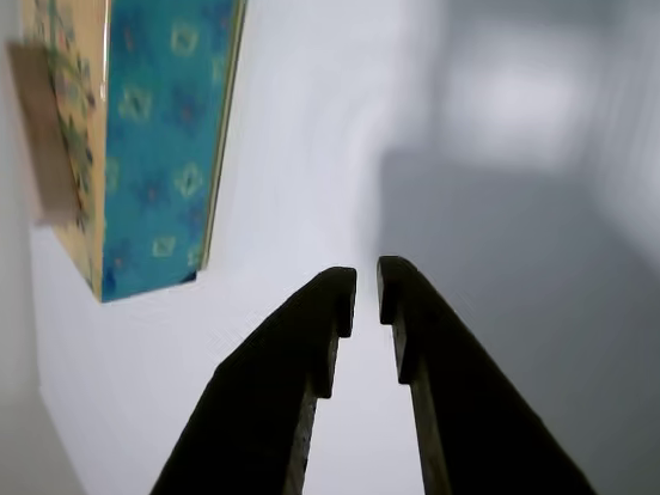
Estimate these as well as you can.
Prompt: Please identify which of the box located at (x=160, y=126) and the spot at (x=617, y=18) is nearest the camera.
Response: spot at (x=617, y=18)

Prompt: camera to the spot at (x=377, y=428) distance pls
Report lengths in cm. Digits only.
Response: 20.7

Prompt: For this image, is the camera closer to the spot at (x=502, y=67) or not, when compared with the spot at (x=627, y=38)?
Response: No.

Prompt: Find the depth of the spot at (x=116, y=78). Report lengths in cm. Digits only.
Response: 19.7

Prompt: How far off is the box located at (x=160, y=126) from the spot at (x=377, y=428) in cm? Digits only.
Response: 12.8

